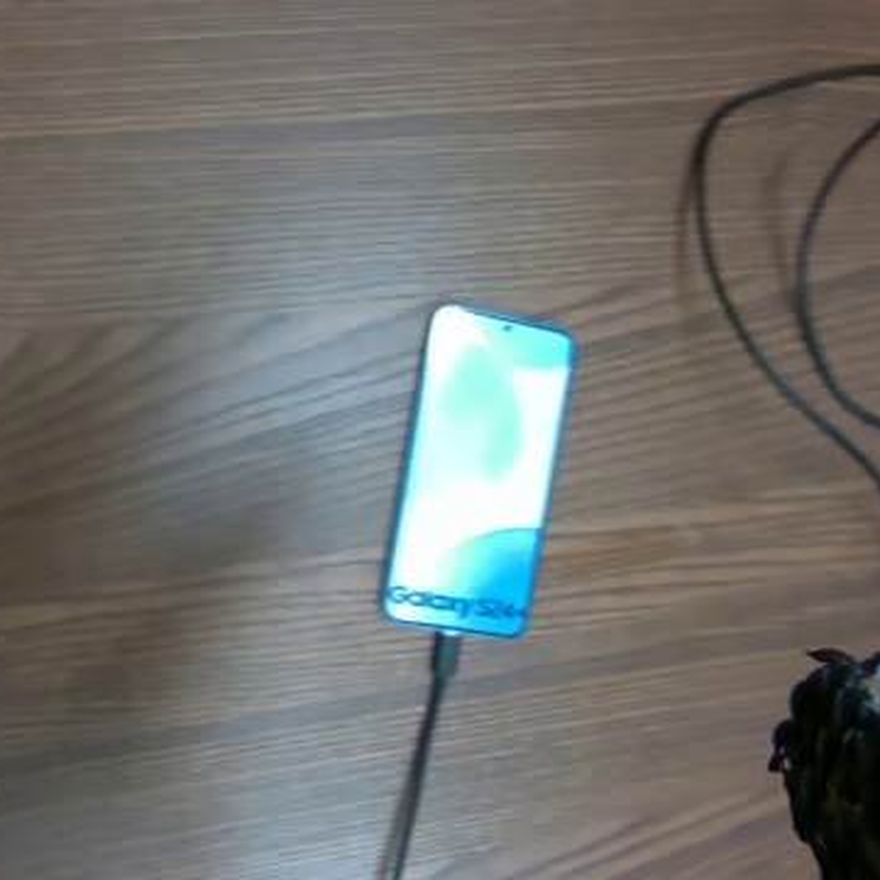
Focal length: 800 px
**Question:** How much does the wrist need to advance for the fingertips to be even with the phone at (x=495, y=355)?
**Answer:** 30.4 cm

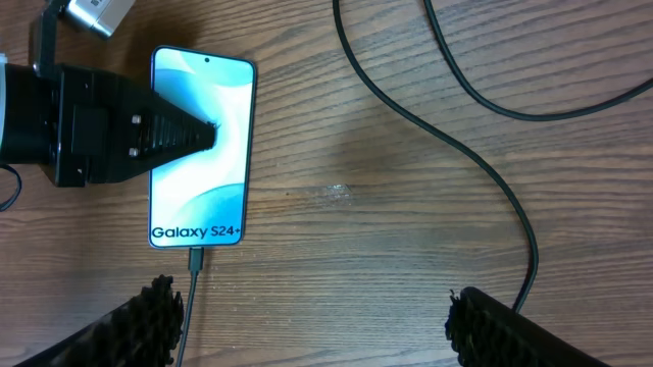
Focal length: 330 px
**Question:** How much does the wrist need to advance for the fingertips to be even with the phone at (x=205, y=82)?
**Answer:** 19.9 cm

